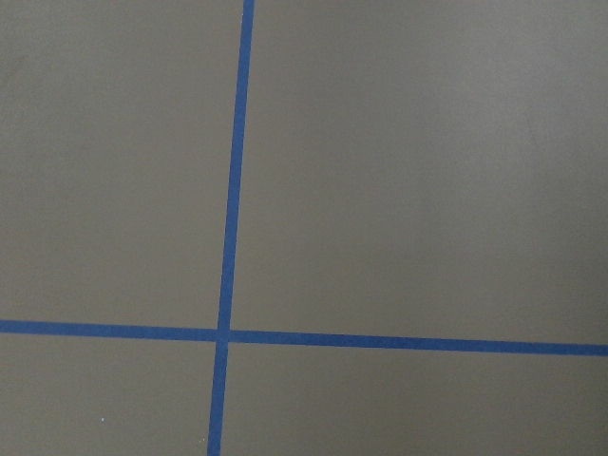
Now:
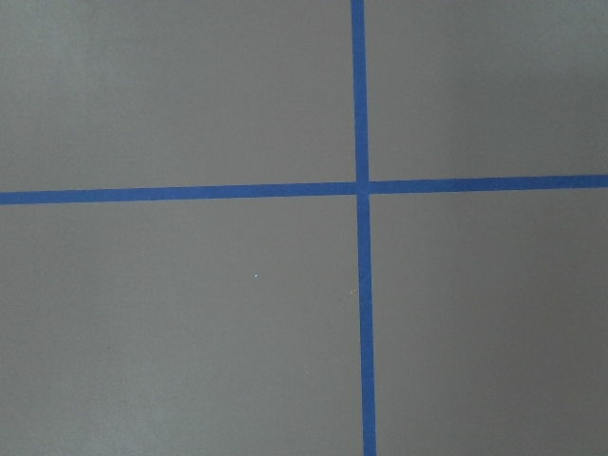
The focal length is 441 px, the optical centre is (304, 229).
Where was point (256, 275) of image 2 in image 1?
[103, 420]
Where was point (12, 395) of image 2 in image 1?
out of view
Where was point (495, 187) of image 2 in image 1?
[345, 344]
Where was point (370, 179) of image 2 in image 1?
[231, 327]
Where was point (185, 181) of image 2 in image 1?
[44, 316]
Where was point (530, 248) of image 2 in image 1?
[374, 404]
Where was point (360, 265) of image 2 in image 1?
[212, 414]
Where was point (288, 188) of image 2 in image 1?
[149, 331]
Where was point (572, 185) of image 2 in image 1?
[413, 347]
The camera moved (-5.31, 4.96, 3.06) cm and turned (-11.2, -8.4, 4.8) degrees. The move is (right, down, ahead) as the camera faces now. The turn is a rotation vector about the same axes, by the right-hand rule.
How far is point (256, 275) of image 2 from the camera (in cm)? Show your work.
Match in image 1: (103, 420)
Lens distortion: small
Corrected for the turn = (103, 420) rotated by (11.2, 8.4, -4.8) degrees = (198, 329)
Shift in x = 198 - 256 = -58 px
Pixels from centre = 198 - 304 = -106 px
Depth = (focal length * move right - pixels from centre * move ahead) / shift = (441 * (-5.31) - (-106) * 3.06) / (-58) = (-2341.71 - (-324.36)) / (-58) = -2017.35 / (-58) = 34.8 cm
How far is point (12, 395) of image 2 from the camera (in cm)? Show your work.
Match in image 1: out of view, so can't triangulate
Depth by eye ≈ 35.8 cm
